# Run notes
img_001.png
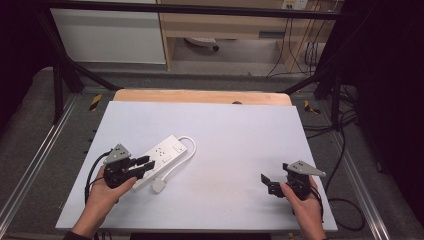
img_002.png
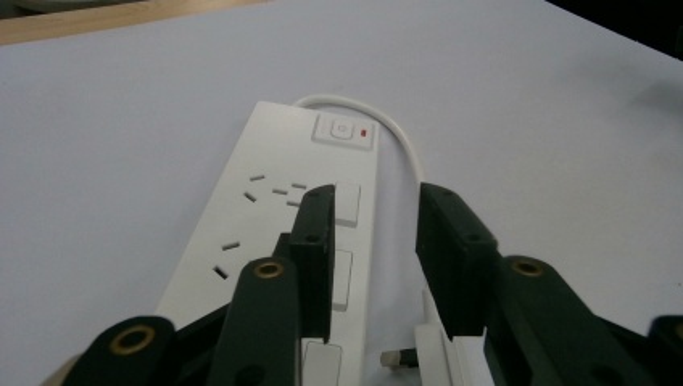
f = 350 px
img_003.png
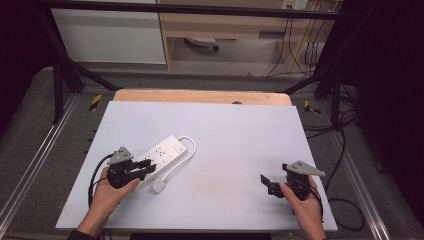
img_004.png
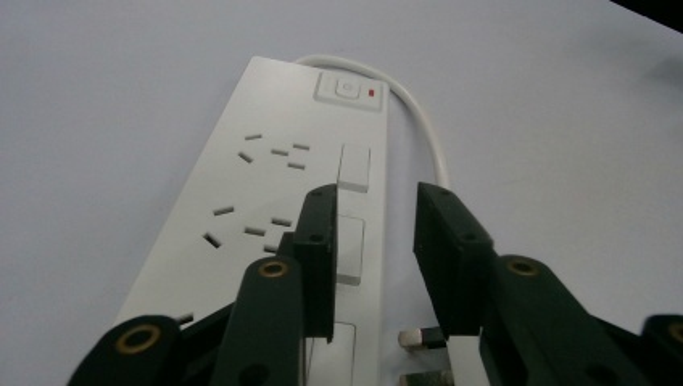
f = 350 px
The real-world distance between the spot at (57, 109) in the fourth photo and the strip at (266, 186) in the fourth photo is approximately 140 mm.
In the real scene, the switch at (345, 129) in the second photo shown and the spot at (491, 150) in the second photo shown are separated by 124 mm, point to point.
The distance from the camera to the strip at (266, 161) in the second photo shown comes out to 200 mm.
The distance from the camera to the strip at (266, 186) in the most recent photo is 151 mm.
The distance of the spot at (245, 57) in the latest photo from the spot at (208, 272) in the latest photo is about 181 mm.
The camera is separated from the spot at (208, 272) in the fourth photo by 123 mm.
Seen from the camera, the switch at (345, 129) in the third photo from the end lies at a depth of 225 mm.
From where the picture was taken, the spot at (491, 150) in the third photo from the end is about 272 mm away.
